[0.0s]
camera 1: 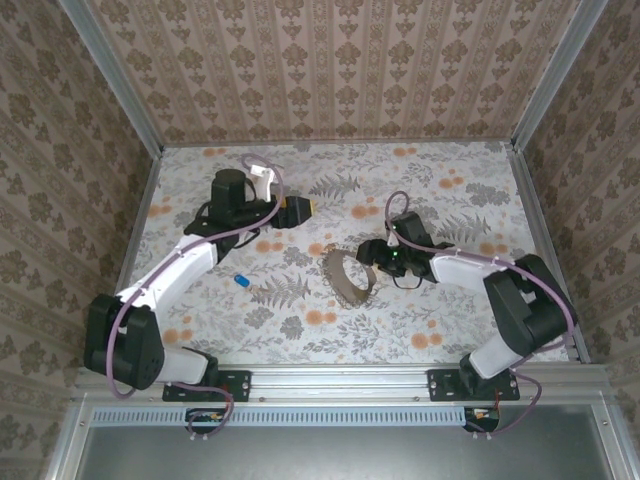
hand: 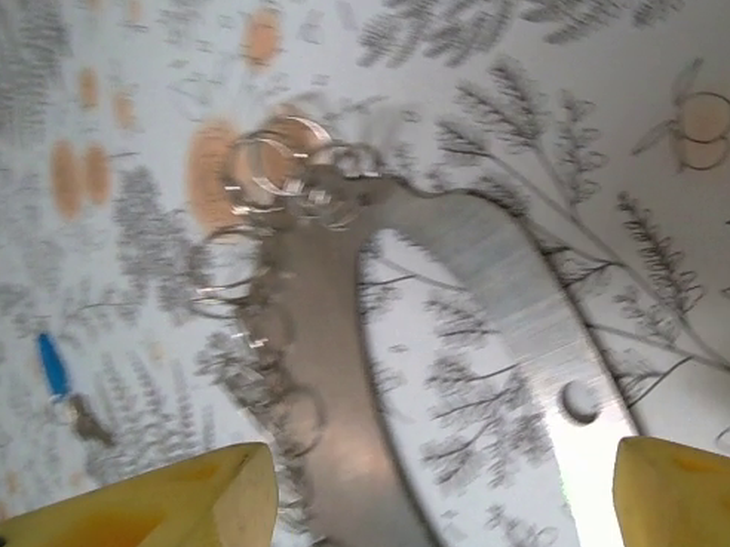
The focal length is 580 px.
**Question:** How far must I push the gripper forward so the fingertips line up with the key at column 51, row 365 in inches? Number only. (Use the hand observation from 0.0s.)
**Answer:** 8.1

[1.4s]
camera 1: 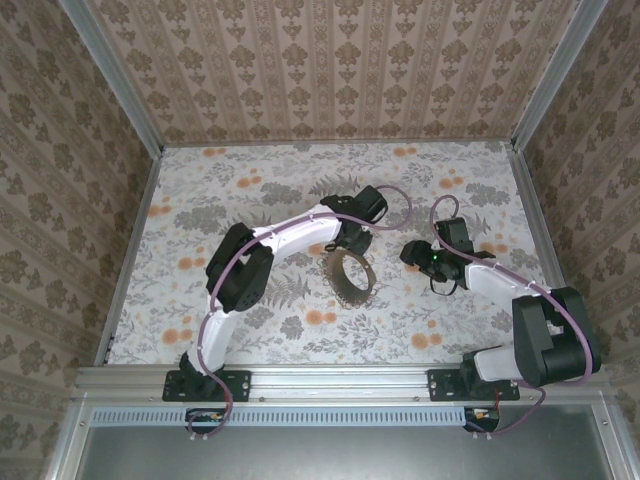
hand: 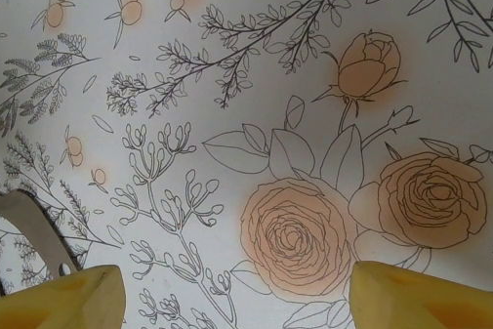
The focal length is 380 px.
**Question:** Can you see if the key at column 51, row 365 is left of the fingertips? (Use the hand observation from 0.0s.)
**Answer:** yes

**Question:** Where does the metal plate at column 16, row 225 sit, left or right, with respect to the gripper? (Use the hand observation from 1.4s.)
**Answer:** left

